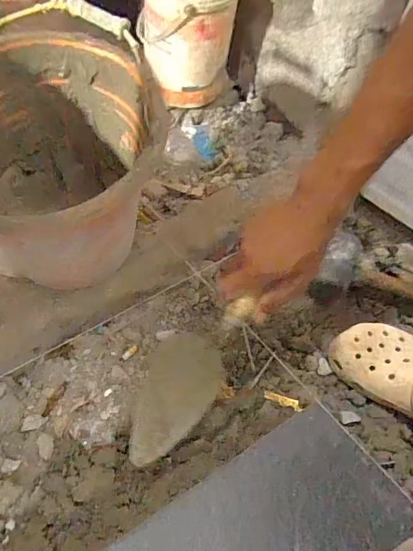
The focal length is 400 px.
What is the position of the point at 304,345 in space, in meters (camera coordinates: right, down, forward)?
(0.144, 0.115, 0.613)

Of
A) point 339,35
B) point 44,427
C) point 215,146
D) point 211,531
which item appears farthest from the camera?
point 215,146

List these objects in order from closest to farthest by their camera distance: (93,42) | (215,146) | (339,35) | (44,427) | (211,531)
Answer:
1. (211,531)
2. (44,427)
3. (93,42)
4. (339,35)
5. (215,146)

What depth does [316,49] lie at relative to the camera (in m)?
0.778

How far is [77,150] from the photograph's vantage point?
0.611 meters

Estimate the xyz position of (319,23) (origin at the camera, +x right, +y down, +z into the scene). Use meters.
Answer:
(0.163, -0.363, 0.757)

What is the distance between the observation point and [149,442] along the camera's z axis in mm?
409

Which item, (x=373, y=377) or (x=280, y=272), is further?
(x=373, y=377)

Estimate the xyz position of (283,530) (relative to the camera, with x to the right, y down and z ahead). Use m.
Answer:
(0.082, 0.268, 0.379)

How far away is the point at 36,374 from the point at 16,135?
0.323 meters

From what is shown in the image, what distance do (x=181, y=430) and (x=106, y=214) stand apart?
0.817 feet

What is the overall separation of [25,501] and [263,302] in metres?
0.363

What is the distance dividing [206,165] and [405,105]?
0.471 m

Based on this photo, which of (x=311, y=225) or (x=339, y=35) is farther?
(x=339, y=35)

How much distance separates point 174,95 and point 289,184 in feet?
0.906

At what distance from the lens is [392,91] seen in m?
0.379

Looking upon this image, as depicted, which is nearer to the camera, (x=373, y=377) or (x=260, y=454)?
(x=260, y=454)

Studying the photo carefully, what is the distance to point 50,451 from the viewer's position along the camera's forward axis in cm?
45.3

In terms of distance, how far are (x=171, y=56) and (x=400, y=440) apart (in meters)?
0.712

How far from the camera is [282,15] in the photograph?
0.825 m

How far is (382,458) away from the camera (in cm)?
51.2

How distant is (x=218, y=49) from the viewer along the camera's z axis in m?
0.791

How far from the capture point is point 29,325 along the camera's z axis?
52.4cm
